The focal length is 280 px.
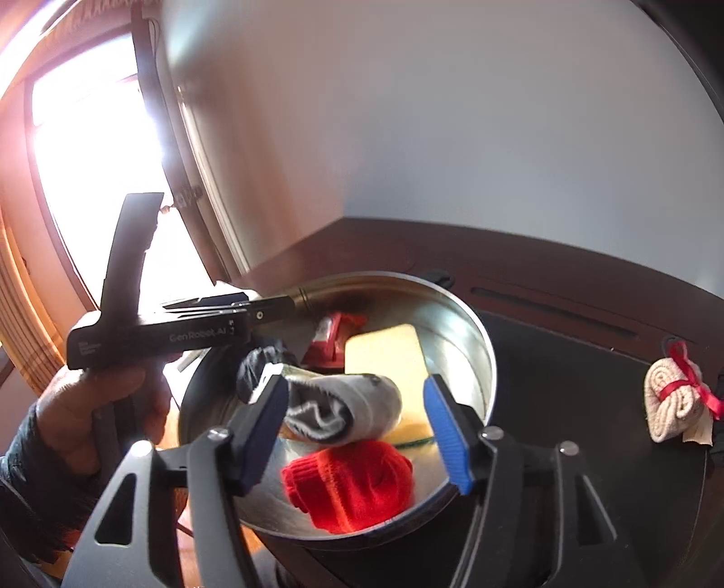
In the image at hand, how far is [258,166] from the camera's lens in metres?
0.90

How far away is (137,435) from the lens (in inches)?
5.36

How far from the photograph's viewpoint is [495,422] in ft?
0.63

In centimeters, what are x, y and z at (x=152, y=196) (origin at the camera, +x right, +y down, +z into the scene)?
(-11.7, -6.5, 12.0)

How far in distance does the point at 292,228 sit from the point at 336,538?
996mm

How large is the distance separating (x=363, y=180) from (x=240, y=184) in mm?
714

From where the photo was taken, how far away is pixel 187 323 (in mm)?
131

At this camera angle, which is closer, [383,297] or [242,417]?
[242,417]

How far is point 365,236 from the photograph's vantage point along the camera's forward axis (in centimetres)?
59.0

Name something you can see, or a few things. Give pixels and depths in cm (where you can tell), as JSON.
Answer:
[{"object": "dark wooden tabletop", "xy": [566, 290], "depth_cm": 29.2}, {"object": "red knitted hat", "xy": [353, 489], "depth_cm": 12.9}, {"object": "round metal tin", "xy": [471, 335], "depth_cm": 21.0}, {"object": "ribbon-tied cream cloth roll", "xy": [674, 398]}]

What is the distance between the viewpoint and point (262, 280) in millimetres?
528

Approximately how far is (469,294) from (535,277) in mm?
112

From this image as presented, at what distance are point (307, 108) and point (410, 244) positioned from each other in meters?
0.48

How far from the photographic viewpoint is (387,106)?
0.46 m

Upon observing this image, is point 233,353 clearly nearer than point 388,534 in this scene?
No

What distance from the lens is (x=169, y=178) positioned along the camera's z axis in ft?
2.31

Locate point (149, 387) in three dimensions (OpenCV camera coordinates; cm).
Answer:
(-13.9, 5.4, 14.5)

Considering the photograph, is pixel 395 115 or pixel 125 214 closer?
pixel 125 214
